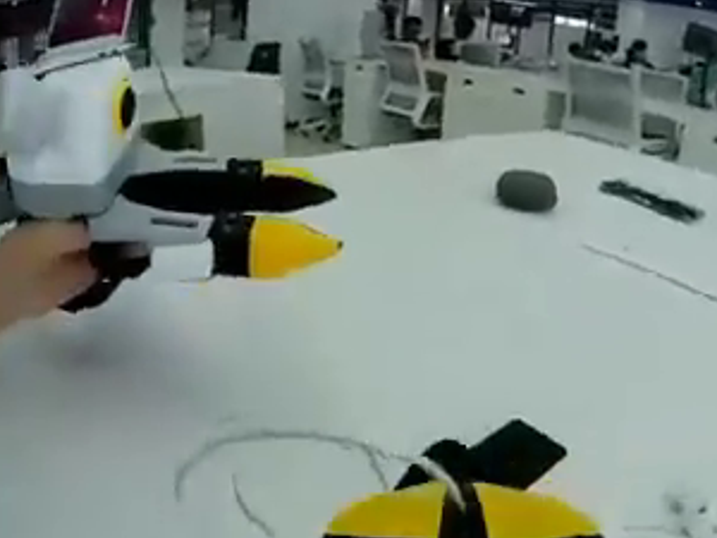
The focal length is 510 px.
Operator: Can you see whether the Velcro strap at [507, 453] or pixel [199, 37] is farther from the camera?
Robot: Pixel [199, 37] is the more distant one.
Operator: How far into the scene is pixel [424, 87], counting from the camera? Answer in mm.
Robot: I'd say 3214 millimetres.
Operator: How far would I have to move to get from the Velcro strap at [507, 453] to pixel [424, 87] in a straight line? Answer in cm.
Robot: About 327.9 centimetres.
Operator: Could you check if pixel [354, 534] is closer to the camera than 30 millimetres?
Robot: no
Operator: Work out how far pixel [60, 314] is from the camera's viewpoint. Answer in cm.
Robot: I'd estimate 34.4 centimetres.
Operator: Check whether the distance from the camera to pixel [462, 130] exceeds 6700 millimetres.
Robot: no
